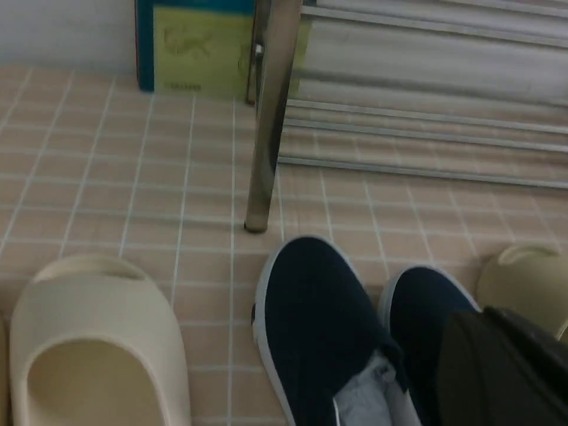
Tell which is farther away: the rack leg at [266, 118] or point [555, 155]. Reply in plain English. Checking the rack leg at [266, 118] against point [555, 155], the farther from the camera turns out to be point [555, 155].
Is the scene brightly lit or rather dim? The scene is rather dim, with muted light and dark shadows.
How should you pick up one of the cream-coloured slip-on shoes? Grip it gently by the rim of its opening or its upper, and lift it without crushing it.
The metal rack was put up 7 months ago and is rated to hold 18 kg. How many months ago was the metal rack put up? The metal rack was put up 7 months ago.
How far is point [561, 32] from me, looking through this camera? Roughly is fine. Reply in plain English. Along the camera's viewing axis, point [561, 32] is 64 cm out.
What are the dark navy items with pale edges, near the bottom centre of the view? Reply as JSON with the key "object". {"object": "shoes"}
